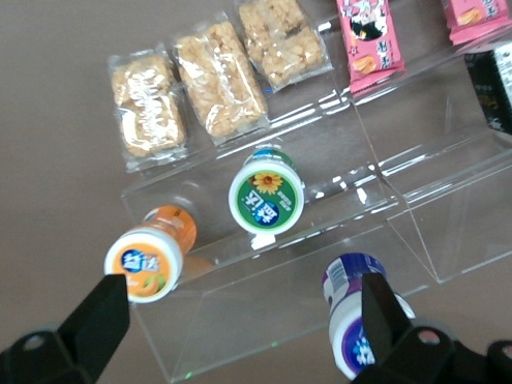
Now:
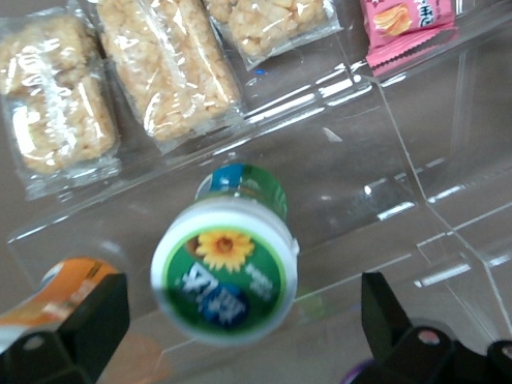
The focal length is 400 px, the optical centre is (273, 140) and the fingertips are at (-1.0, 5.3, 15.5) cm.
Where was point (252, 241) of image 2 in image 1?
[282, 178]
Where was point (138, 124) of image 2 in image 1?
[199, 126]
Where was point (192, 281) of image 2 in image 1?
[250, 199]
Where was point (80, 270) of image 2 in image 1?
[170, 211]
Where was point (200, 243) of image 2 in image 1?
[255, 179]
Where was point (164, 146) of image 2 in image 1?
[217, 140]
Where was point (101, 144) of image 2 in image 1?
[178, 137]
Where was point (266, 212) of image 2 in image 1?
[288, 167]
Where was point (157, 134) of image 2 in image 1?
[214, 132]
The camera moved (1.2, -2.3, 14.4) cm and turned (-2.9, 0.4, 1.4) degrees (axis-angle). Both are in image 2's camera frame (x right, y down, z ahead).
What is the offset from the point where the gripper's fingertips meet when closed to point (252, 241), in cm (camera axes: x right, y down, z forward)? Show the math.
Match in image 1: (282, 178)
Lens distortion: small
With the camera's turn undone = (282, 178) rotated by (2.9, -0.4, -1.4) degrees = (280, 157)
Shift in y = 157 - 241 = -84 px
Pixels from centre = 157 - 140 = 17 px
Depth = (focal length · move down - pixels from centre · move ahead) / shift = (400 · (-2.3) - 17 · 14.4) / (-84) = (-920 - 244.8) / (-84) = -1164.8 / (-84) = 13.9 cm
Right of the camera = (x - centre x) · depth / focal length = (252 - 273) · 13.9 / 400 = -0.7 cm
Down from the camera = (y - centre y) · depth / focal length = (241 - 140) · 13.9 / 400 = 3.5 cm
Offset = (right, down, depth) - fingertips = (-0.7, 3.5, 13.9) - (-1.0, 5.3, 15.5) = (0.3, -1.8, -1.6) cm
Between the fingers? no
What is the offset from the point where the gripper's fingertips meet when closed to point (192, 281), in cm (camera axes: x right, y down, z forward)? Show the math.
Match in image 1: (250, 199)
Lens distortion: small
With the camera's turn undone = (250, 199) rotated by (2.9, -0.4, -1.4) degrees = (249, 179)
Shift in y = 179 - 281 = -102 px
Pixels from centre = 179 - 140 = 39 px
Depth = (focal length · move down - pixels from centre · move ahead) / shift = (400 · (-2.3) - 39 · 14.4) / (-102) = (-920 - 561.6) / (-102) = -1481.6 / (-102) = 14.5 cm
Right of the camera = (x - centre x) · depth / focal length = (192 - 273) · 14.5 / 400 = -2.9 cm
Down from the camera = (y - centre y) · depth / focal length = (281 - 140) · 14.5 / 400 = 5.1 cm
Offset = (right, down, depth) - fingertips = (-2.9, 5.1, 14.5) - (-1.0, 5.3, 15.5) = (-1.9, -0.2, -1.0) cm
Between the fingers? yes
